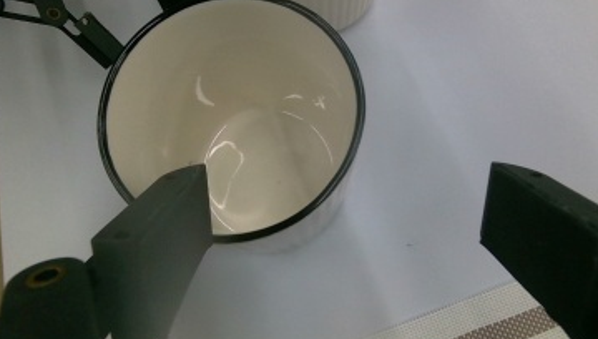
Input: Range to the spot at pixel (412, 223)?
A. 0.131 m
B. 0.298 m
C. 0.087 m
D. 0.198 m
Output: D
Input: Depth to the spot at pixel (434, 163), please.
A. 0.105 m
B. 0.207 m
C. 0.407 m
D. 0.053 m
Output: B
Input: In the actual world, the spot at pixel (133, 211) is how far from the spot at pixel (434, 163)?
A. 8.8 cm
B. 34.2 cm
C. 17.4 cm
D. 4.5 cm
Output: C
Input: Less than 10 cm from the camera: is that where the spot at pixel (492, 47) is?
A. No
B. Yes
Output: A
